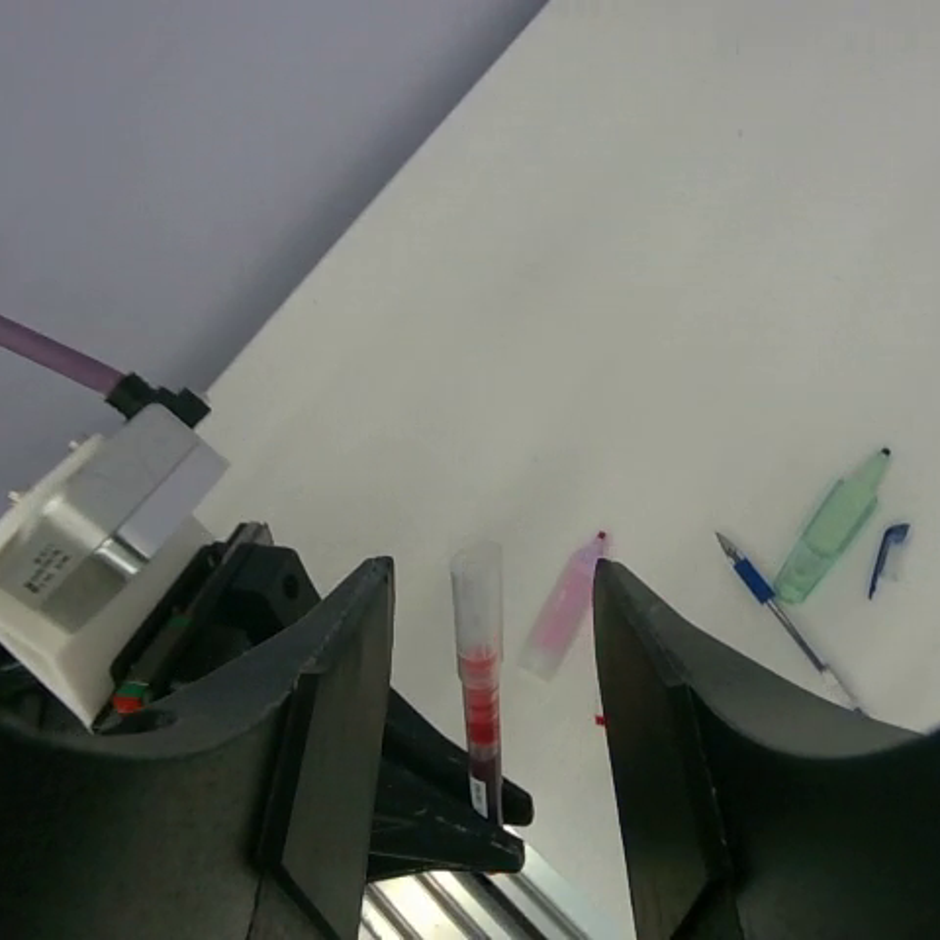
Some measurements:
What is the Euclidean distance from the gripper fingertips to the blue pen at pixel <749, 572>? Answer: around 360mm
